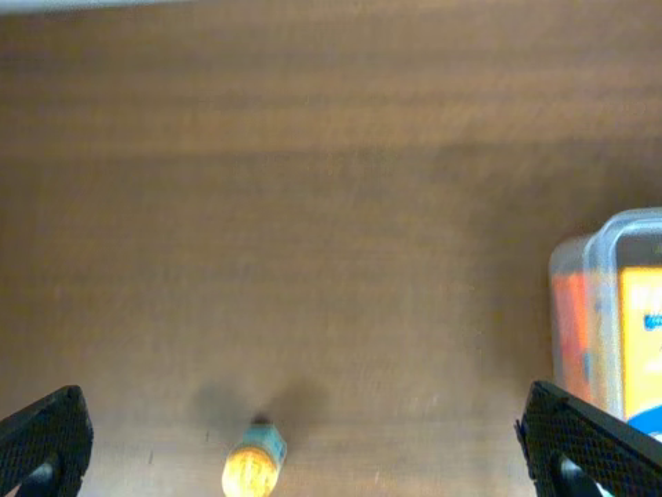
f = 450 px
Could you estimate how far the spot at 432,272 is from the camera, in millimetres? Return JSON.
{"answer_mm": 387}
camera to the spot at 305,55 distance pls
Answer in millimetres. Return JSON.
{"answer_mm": 408}
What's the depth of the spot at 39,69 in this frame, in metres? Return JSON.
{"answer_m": 0.425}
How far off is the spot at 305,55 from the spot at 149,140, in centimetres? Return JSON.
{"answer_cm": 16.4}
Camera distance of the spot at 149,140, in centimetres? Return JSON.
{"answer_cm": 41.2}
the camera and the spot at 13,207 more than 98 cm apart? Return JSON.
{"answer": false}
